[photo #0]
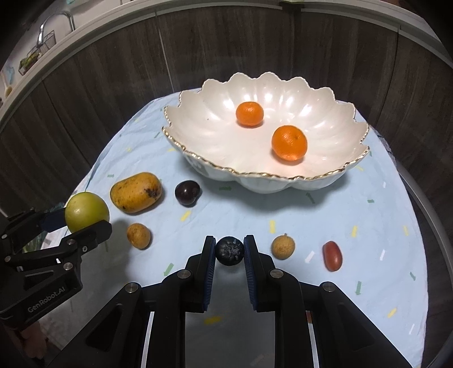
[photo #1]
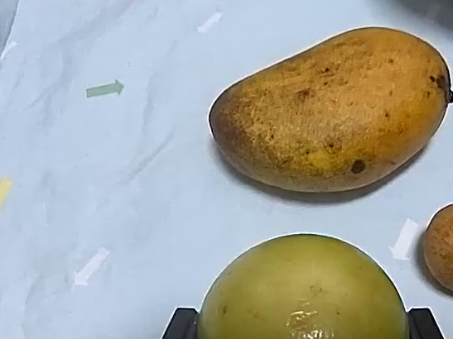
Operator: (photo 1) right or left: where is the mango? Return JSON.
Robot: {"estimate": "right"}
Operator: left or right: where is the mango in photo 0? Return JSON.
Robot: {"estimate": "left"}
